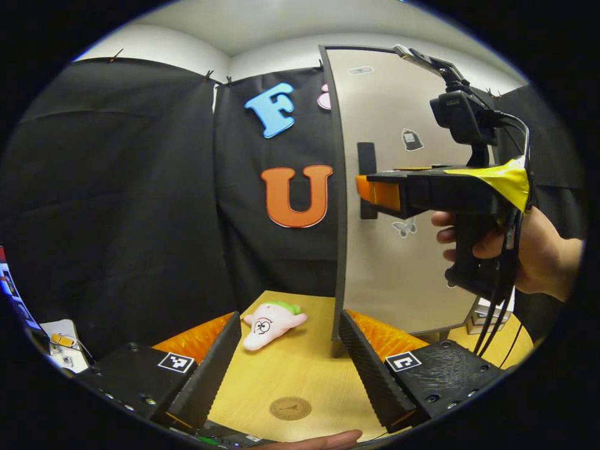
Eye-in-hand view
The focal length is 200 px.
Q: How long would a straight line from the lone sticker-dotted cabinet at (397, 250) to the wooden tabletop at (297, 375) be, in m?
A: It's about 0.383 metres.
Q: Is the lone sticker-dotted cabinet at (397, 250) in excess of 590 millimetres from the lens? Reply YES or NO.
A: NO.
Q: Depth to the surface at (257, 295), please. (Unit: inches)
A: Around 37.8 inches.
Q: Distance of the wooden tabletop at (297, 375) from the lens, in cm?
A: The camera is 33.4 centimetres from the wooden tabletop at (297, 375).
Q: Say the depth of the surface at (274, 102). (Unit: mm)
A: 834 millimetres or so.
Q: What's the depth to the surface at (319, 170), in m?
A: It's roughly 0.834 metres from the lens.
